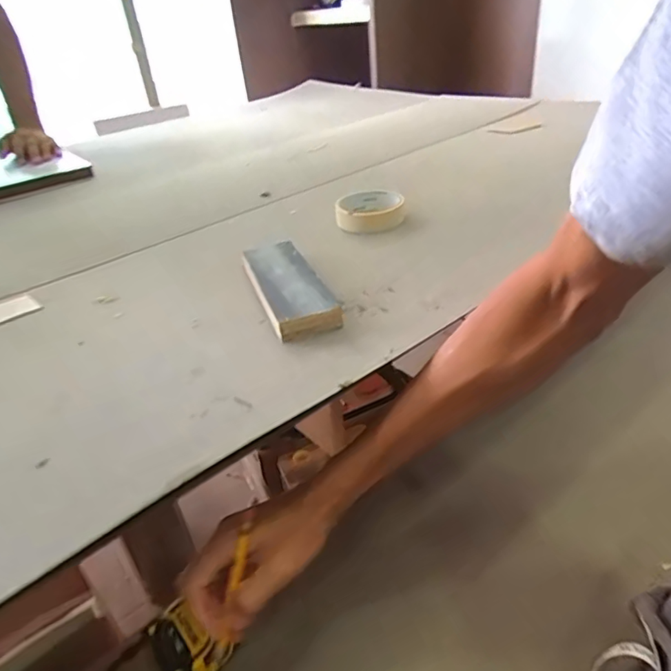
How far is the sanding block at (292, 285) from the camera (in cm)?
50.4
